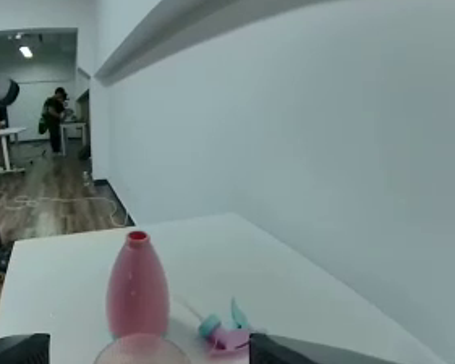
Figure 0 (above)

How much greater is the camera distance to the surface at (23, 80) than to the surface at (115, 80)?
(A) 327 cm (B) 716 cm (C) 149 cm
C
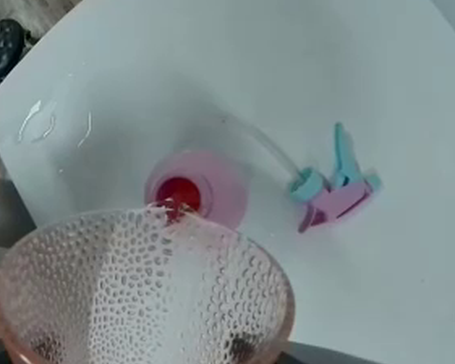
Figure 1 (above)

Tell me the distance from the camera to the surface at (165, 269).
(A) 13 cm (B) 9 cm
B
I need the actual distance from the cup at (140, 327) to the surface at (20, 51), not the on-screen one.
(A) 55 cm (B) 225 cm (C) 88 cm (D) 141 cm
D
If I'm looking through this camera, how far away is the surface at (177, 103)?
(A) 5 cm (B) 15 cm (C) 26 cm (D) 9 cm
C
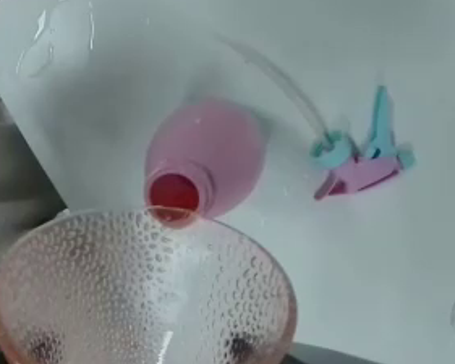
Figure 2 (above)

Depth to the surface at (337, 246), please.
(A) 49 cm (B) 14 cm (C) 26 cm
C
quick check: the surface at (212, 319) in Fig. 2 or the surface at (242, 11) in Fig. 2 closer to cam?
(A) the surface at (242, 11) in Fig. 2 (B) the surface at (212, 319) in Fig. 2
B
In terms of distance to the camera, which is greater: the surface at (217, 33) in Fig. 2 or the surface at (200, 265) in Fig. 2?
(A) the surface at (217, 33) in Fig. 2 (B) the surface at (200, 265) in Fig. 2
A
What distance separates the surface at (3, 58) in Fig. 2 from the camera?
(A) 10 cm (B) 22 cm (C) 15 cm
B
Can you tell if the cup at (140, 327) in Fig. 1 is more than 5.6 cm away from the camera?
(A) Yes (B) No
A
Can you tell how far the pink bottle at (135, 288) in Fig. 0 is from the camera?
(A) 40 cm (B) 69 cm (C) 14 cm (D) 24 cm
D
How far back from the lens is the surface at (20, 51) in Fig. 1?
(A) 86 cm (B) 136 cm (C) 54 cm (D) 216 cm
A
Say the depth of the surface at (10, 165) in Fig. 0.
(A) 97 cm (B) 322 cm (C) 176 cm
B
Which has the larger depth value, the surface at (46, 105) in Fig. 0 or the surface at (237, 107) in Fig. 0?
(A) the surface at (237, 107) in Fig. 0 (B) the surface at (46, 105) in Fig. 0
B
